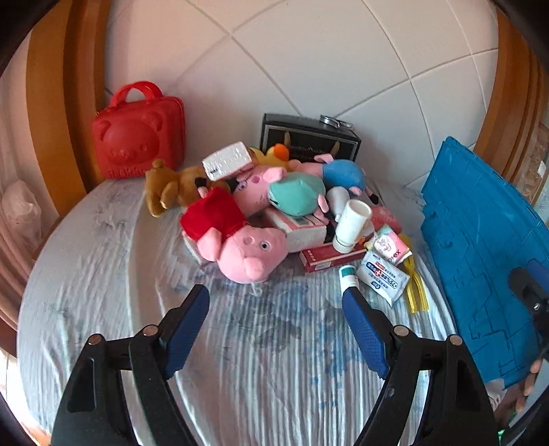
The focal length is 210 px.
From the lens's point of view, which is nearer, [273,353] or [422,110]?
[273,353]

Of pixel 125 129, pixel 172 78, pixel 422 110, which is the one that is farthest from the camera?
pixel 422 110

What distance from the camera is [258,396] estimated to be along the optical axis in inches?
8.65

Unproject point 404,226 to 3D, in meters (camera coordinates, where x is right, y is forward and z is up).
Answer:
(0.386, 0.540, 0.018)

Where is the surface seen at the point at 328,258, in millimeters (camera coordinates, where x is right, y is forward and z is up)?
(103, 389, -50)

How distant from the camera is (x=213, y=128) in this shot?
59.7 centimetres

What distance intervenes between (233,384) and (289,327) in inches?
4.88

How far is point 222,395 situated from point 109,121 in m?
0.66

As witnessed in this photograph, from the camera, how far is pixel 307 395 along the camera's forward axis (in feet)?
0.74

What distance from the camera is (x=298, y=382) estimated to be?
0.24 meters

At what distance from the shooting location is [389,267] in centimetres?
36.4

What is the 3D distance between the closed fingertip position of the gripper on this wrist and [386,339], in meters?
0.08

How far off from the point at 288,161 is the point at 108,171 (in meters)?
0.54

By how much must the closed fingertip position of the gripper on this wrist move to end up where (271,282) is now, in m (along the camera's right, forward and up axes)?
(-0.003, 0.231, -0.053)

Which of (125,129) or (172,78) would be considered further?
(172,78)

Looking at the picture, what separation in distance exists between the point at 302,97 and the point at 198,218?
1.587ft

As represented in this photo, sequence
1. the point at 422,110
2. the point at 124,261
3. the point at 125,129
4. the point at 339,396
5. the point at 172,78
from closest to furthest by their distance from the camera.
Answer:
1. the point at 339,396
2. the point at 124,261
3. the point at 125,129
4. the point at 172,78
5. the point at 422,110

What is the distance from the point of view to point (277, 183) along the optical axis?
386 millimetres

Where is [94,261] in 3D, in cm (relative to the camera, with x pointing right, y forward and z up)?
(-37.5, 31.9, -6.2)

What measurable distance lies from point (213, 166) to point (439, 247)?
21.96 inches

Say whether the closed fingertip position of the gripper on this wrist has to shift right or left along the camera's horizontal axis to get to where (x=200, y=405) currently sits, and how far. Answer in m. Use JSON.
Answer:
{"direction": "left", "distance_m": 0.096}

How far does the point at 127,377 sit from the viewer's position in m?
0.20

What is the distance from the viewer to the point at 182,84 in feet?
1.58

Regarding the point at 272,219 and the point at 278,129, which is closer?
the point at 272,219

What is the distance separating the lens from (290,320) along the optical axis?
1.025 ft

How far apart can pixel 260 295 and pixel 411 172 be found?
0.78 meters

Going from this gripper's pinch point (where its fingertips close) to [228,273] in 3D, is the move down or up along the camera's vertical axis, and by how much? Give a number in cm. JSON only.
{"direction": "down", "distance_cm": 2.9}
